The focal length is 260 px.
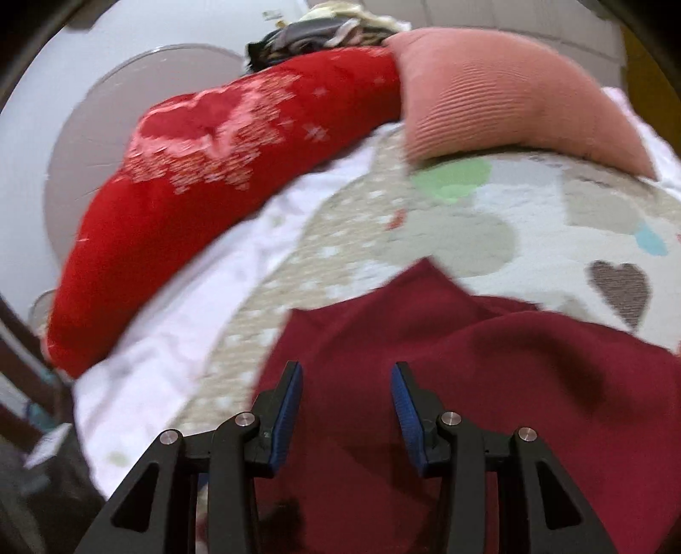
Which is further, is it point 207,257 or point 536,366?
point 207,257

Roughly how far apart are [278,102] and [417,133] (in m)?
0.22

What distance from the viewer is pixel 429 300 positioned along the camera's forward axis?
6.26 inches

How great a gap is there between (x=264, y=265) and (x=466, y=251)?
0.20m

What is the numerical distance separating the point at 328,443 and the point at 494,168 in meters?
0.31

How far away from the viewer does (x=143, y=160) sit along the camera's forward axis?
0.25m

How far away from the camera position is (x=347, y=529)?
0.331ft

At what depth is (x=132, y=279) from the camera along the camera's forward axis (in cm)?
26.1

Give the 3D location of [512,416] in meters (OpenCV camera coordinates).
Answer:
(0.089, 0.059, 0.106)

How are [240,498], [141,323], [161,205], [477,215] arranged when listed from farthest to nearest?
[141,323], [161,205], [477,215], [240,498]

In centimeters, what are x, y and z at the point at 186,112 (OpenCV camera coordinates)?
(-26.3, -32.0, 29.7)

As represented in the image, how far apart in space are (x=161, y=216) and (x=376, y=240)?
0.847 feet

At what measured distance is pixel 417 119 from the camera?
0.774 feet

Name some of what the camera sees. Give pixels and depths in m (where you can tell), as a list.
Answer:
- bed headboard (106, 128)
- dark red garment (489, 384): 0.119 m

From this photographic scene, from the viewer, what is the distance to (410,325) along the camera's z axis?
0.511 feet

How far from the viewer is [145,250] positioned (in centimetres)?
25.6

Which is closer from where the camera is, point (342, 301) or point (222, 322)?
point (342, 301)

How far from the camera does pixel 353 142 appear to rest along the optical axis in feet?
1.27
